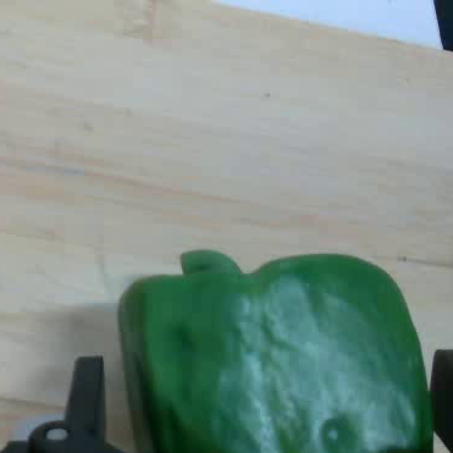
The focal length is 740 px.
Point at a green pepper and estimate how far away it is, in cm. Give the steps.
Location: (277, 377)
Edges: (124, 373), (423, 374)
Apparent span = sqrt((423 - 124)**2 + (374 - 373)**2) = 299 px
True span ~ 6.9 cm
Distance = focal length * true span / apparent span = 740 * 6.9 / 299 = 17.1 cm
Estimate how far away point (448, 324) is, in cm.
22.7
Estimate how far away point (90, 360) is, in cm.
18.0
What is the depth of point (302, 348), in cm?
16.1
